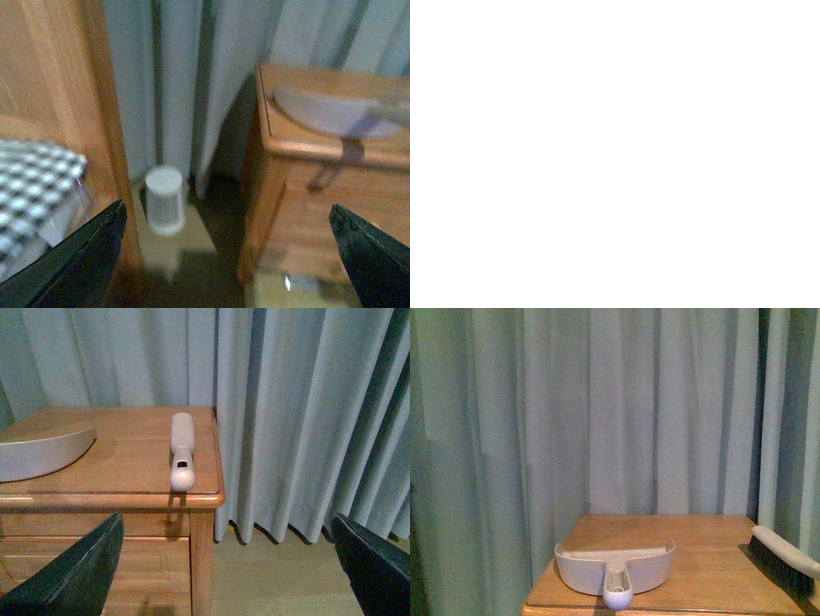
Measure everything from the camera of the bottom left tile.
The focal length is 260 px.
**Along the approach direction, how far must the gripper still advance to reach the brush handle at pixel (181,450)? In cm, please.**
22.2 cm.

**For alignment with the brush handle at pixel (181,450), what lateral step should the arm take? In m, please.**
0.039 m to the left.

